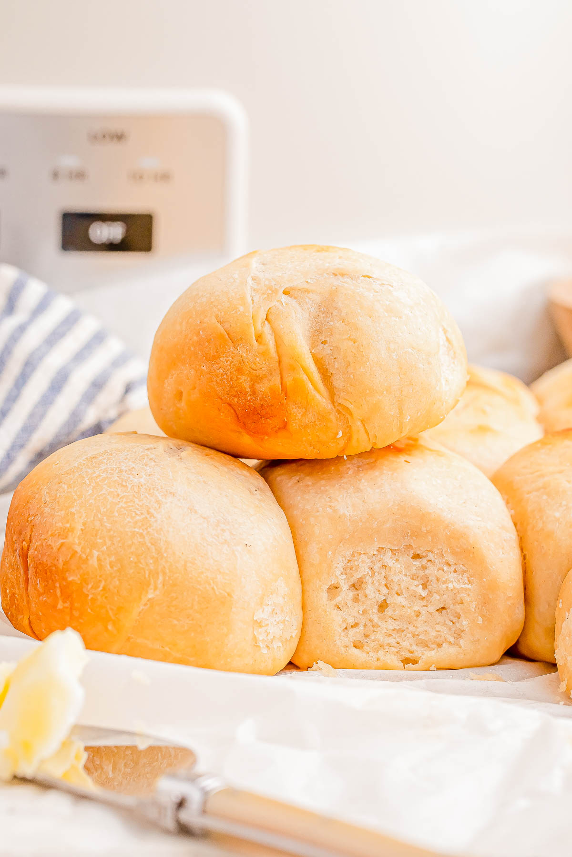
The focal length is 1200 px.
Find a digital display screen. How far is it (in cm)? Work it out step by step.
Position in the image: (106, 232)
Opposite edges: (62, 231), (152, 234)
Apparent size = sqrt((152 - 62)^2 + (234 - 231)^2) = 90 px
Real size ≈ 3.8 cm
Depth = focal length * real size / apparent size = 1200 * 3.8 / 90 = 50.7 cm
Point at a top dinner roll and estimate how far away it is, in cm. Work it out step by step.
Position in the image: (304, 355)
Opposite edges: (150, 366), (464, 348)
Apparent size = sqrt((464 - 150)^2 + (366 - 348)^2) = 315 px
Real size ≈ 7.0 cm
Depth = focal length * real size / apparent size = 1200 * 7.0 / 315 = 26.7 cm
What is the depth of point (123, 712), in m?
0.237
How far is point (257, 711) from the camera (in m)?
0.237
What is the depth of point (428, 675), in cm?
26.8
